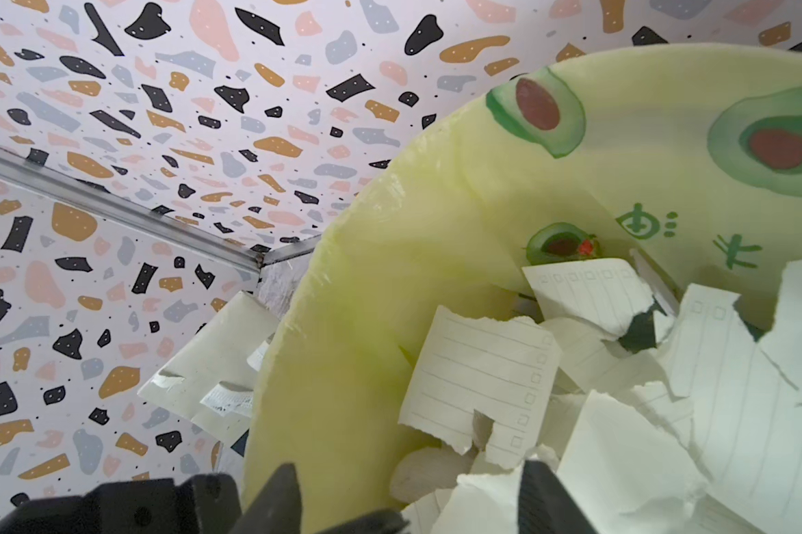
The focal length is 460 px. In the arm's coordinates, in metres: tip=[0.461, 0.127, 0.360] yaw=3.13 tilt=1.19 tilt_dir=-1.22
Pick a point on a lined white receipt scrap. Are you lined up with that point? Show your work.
Lined white receipt scrap: at (487, 366)
Going straight down, the gripper lands at: (626, 519)
Error right in the picture ≈ -0.055 m
Error up in the picture ≈ 0.064 m
Picture right, in the arm's axes = (cos(yaw), sin(yaw)) = (cos(3.13), sin(3.13)) = (-1.000, 0.012)
Picture up, in the arm's axes = (-sin(yaw), cos(yaw)) = (-0.012, -1.000)
Move = error right × picture right + error up × picture up = -0.055 × (-1.000, 0.012) + 0.064 × (-0.012, -1.000) = (0.054, -0.065) m
Target = tip + move = (0.461, 0.127) + (0.054, -0.065) = (0.515, 0.062) m
Distance to move = √(0.054² + (-0.065)²) = 0.085 m
Lined up (within 0.02 m)? 0.085 ≥ 0.02, so no
